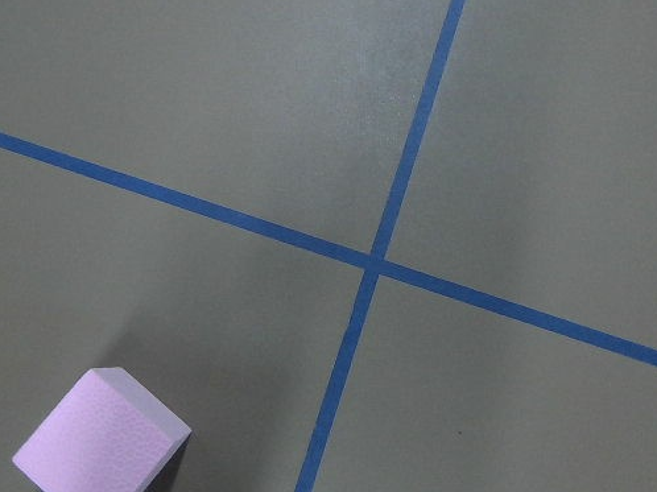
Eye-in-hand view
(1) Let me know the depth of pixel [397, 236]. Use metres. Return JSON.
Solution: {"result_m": 0.411}
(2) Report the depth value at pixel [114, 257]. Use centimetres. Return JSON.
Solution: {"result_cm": 39.7}
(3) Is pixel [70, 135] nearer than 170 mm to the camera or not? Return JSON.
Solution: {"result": false}
